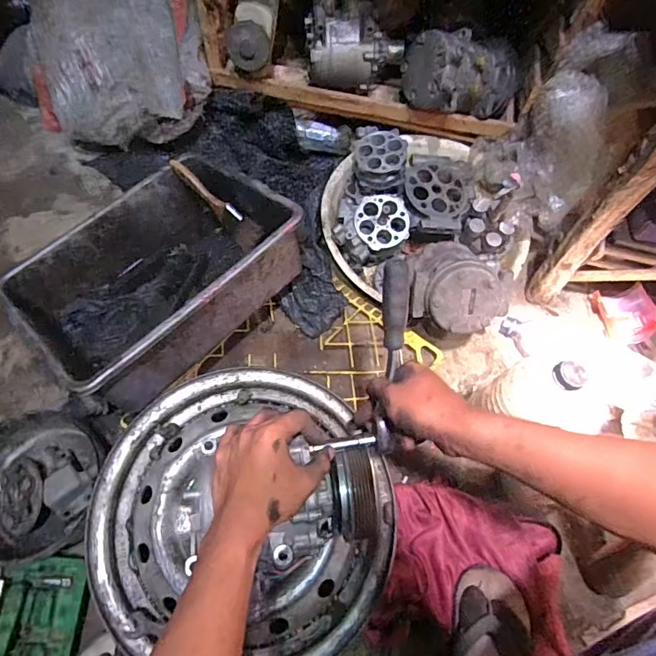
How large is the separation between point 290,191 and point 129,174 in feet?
1.045

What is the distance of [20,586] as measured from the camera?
0.615 metres

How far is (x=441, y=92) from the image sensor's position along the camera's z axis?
2.492 ft

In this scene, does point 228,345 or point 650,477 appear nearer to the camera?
point 650,477

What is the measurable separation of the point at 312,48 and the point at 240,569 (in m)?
0.787

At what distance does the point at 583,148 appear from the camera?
2.352 feet

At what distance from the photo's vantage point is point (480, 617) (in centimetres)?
62.1

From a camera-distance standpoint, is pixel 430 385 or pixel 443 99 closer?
pixel 430 385

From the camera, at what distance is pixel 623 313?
0.865 metres

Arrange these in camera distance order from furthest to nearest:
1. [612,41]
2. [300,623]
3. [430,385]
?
1. [612,41]
2. [300,623]
3. [430,385]

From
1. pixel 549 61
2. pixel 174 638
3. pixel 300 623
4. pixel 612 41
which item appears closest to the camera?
pixel 174 638

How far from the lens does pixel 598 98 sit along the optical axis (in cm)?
69.8

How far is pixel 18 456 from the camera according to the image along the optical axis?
69.5 cm

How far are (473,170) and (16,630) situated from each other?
101.1 centimetres

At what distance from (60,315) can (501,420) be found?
68.7cm

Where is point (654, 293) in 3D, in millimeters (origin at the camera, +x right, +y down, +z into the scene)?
(581, -62, 836)

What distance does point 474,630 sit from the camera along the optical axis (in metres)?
0.611

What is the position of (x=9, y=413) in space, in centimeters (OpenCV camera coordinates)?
(-50.0, 13.4, 73.6)

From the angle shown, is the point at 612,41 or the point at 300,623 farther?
the point at 612,41

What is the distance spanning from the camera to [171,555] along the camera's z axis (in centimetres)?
54.9

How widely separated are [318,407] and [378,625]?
0.308 metres

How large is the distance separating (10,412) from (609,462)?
0.807 metres

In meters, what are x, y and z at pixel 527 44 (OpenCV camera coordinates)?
(0.324, -0.460, 0.761)
